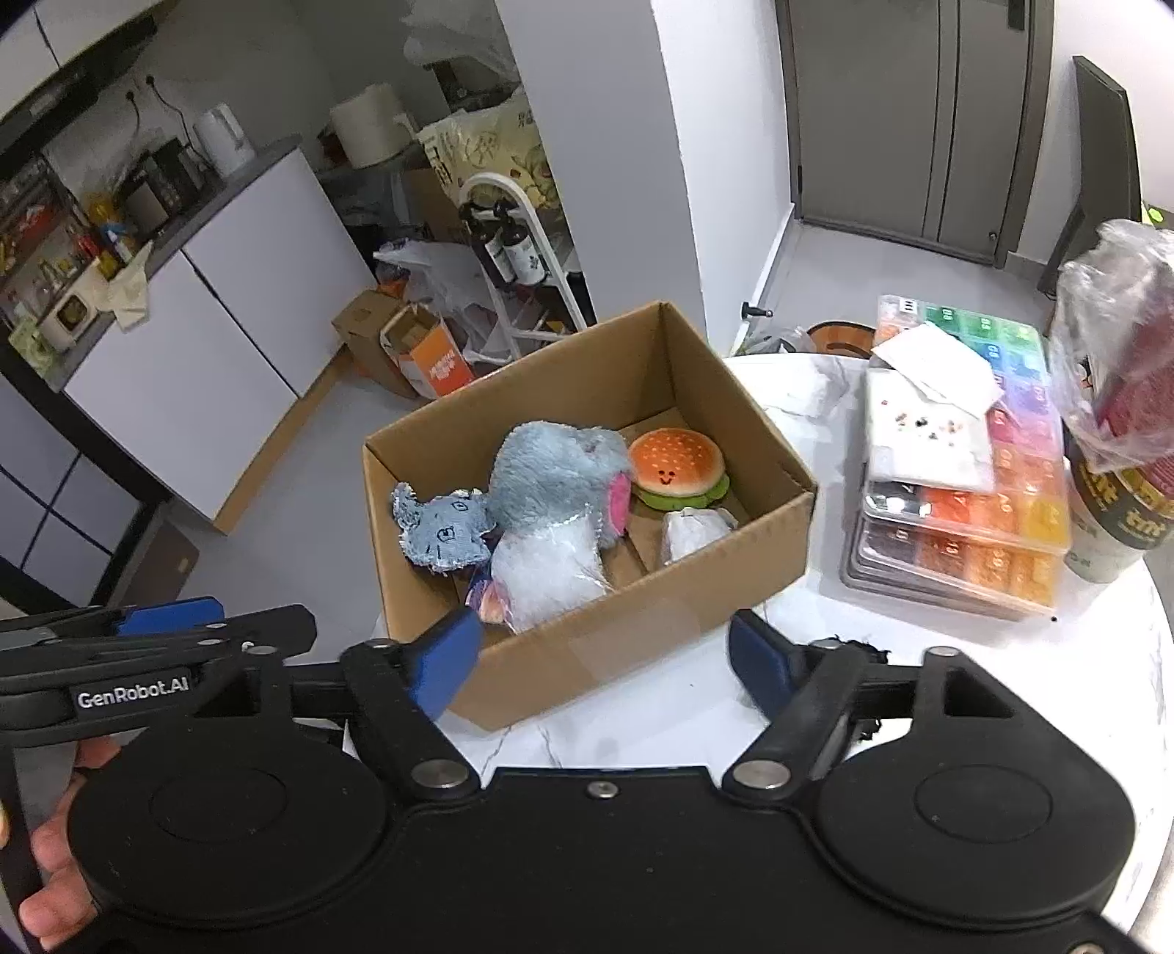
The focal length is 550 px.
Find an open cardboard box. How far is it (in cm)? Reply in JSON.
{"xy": [630, 654], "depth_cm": 26.1}
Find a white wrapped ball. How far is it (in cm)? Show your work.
Location: (693, 532)
Opposite edges: (661, 542), (726, 511)
Size in the image = sqrt((726 - 661)**2 + (542 - 511)**2) = 72 px
True size ~ 4.1 cm
Distance from the camera = focal length * true size / size in the image = 550 * 4.1 / 72 = 31.3 cm
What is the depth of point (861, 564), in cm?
27.3
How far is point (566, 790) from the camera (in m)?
0.055
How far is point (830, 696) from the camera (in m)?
0.074
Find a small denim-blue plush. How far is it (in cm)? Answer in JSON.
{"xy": [439, 525], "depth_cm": 28.9}
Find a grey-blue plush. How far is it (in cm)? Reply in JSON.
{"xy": [549, 470], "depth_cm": 27.2}
